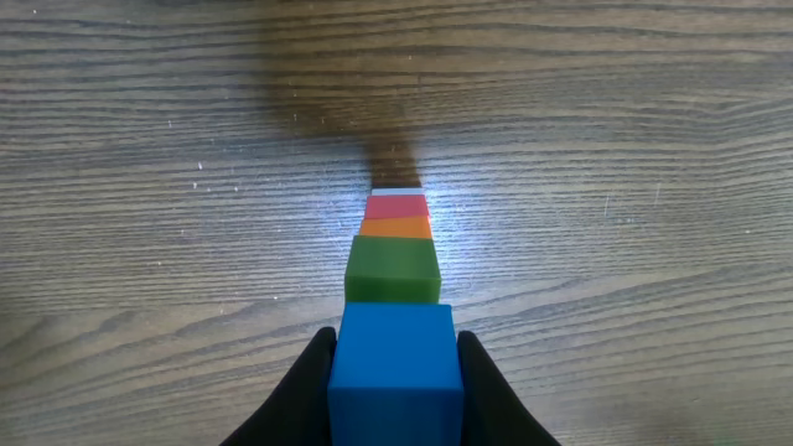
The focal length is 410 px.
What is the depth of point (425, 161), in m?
0.20
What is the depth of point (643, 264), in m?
0.23
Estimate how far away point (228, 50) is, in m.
0.18
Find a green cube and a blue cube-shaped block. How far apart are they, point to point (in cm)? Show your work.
Green cube: at (392, 274), depth ≈ 11.2 cm
Blue cube-shaped block: at (394, 388), depth ≈ 7.4 cm
Offset in the image plane ≈ 1.6 cm
Depth offset = 11.2 − 7.4 = 3.8 cm
Straight-line distance = √(offset in the image plane² + depth offset²) = √(1.6² + 3.8²) = 4.1 cm
